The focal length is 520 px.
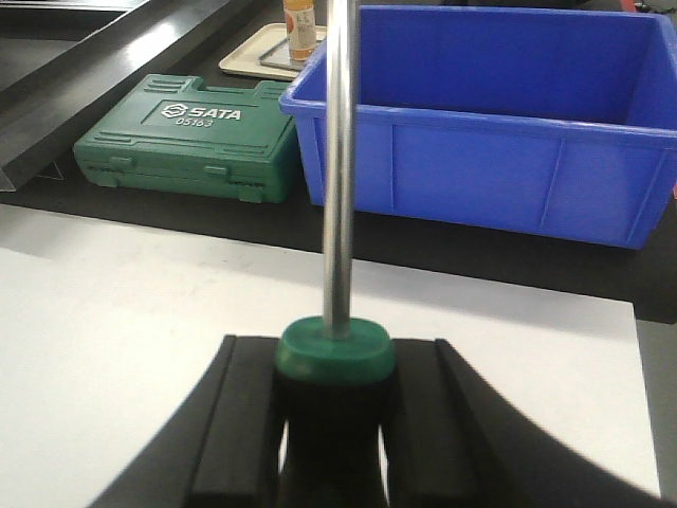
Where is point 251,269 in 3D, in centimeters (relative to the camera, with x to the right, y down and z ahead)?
(-12.4, 4.6, 74.1)

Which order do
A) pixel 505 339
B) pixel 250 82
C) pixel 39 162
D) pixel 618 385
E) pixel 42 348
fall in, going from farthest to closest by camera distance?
pixel 250 82
pixel 39 162
pixel 42 348
pixel 505 339
pixel 618 385

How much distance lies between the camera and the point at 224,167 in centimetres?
76.0

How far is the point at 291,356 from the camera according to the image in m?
0.11

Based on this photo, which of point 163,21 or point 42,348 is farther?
point 163,21

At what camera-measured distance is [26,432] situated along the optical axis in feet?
1.89

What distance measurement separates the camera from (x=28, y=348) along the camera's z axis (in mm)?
664

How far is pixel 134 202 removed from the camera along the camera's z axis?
83.8 centimetres

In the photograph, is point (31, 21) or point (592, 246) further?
point (31, 21)

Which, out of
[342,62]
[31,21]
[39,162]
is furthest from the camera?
[31,21]

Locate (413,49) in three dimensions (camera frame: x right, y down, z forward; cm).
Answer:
(12.9, -32.4, 90.7)

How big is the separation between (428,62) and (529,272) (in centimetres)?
42.9

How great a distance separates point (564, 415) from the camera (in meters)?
0.55

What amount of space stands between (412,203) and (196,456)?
0.65 meters

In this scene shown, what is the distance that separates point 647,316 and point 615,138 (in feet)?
0.80

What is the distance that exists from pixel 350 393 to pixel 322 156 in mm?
615

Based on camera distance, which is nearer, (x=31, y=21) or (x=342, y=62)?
(x=342, y=62)

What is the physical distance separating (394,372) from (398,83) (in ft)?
2.97

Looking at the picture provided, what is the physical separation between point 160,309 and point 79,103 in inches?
22.16

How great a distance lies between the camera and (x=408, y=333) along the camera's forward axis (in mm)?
636

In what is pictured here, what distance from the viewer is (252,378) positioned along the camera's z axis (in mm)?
100

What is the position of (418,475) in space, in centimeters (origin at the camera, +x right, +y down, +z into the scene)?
(1.2, 3.6, 7.9)

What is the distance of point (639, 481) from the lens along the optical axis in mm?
492
